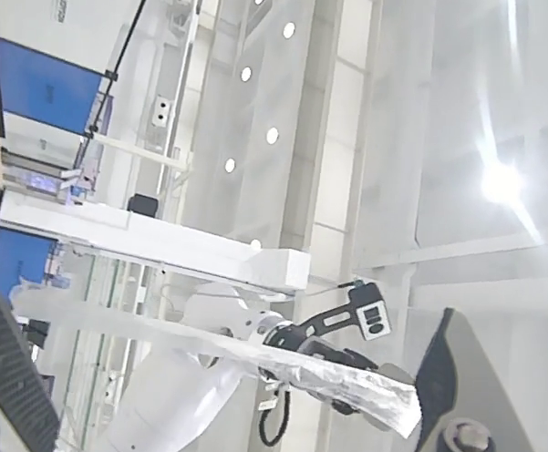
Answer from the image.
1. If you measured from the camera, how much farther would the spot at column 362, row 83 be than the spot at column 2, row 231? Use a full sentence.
Depth-wise, the spot at column 362, row 83 exceeds the spot at column 2, row 231 by 1.23 m.
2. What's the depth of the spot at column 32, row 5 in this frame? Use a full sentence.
Relative to the camera, the spot at column 32, row 5 sits at a depth of 3.23 m.
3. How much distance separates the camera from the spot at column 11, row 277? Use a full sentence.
The camera is separated from the spot at column 11, row 277 by 5.97 m.
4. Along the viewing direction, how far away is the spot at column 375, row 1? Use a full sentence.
The picture puts the spot at column 375, row 1 at a depth of 7.35 m.
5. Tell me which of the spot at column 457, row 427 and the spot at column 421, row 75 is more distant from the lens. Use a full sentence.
In this photo, of the spot at column 457, row 427 and the spot at column 421, row 75, the more distant one is the spot at column 421, row 75.
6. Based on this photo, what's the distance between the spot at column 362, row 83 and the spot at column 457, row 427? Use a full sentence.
Between the spot at column 362, row 83 and the spot at column 457, row 427, the distance is 7.65 m.
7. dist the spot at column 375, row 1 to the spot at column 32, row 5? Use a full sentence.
The spot at column 32, row 5 lies at a distance from the spot at column 375, row 1 of about 5.58 m.
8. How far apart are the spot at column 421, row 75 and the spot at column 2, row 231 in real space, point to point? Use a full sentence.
The direct distance between the spot at column 421, row 75 and the spot at column 2, row 231 works out to 6.37 m.
